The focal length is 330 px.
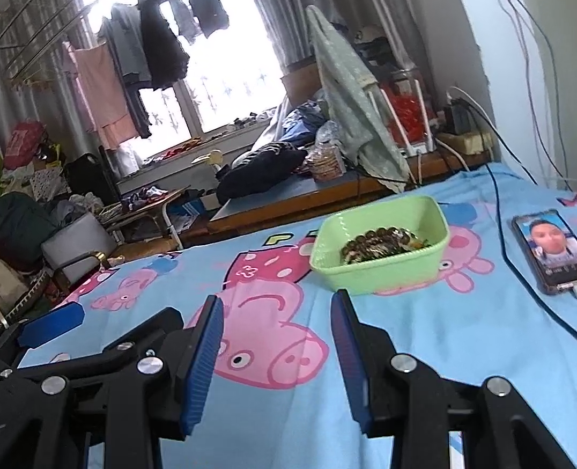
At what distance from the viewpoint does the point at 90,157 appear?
2.158 meters

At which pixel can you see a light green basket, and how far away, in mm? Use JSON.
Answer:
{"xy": [382, 279], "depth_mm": 366}

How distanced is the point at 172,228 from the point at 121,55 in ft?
3.515

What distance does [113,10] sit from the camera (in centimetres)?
133.5

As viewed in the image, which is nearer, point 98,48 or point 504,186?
point 504,186

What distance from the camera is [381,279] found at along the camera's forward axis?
367 millimetres

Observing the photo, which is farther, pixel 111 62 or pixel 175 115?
pixel 175 115

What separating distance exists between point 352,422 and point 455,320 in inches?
5.60

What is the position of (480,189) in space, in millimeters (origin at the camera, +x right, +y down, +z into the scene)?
(347, -78, 519)

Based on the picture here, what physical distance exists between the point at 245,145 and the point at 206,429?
1.958 metres

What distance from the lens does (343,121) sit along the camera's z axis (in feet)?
2.219

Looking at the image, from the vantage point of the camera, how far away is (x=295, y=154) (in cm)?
91.0

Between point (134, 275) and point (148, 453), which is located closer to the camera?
point (148, 453)

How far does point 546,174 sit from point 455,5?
1.300 feet

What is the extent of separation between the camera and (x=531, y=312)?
9.84 inches

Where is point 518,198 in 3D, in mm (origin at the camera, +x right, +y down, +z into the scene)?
(373, -54, 435)

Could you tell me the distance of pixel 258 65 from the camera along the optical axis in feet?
6.545

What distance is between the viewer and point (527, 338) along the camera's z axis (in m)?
0.229

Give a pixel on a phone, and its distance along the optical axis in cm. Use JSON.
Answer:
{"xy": [556, 252], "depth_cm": 28.7}
